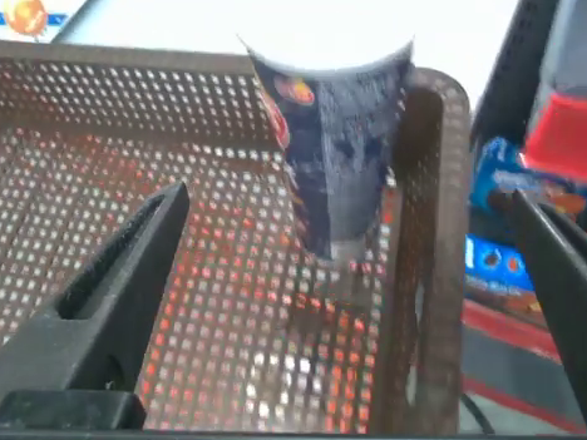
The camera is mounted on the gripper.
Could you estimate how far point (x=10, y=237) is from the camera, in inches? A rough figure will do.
It's about 14 inches away.
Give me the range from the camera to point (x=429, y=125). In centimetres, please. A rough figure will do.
Estimated at 29 centimetres.
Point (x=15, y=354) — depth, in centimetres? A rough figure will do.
It's roughly 7 centimetres from the lens.
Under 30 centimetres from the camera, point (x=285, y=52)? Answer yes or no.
yes
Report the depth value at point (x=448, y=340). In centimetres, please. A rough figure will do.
About 21 centimetres.
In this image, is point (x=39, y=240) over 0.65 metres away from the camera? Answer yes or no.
no
